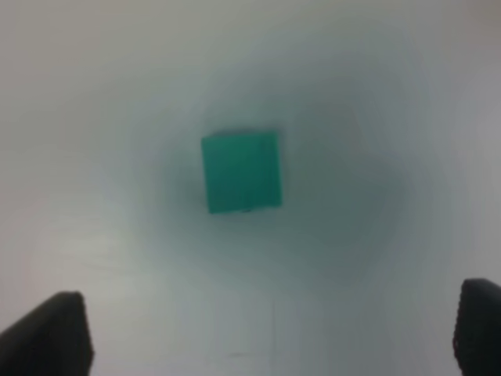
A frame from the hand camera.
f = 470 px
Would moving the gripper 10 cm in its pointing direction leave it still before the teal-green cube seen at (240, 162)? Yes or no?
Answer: Yes
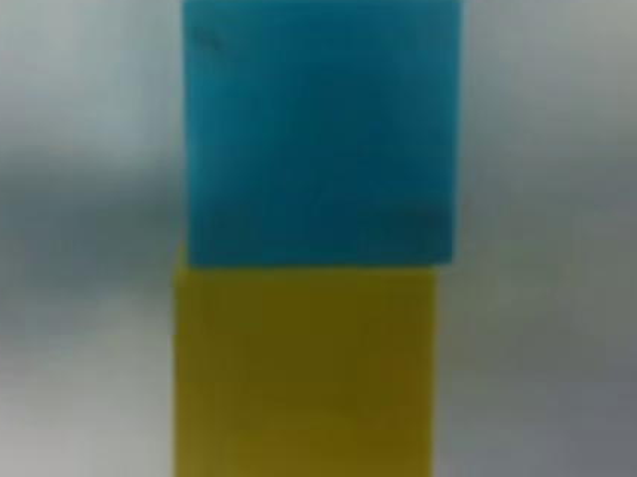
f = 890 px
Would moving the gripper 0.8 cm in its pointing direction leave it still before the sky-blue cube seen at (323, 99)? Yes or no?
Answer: Yes
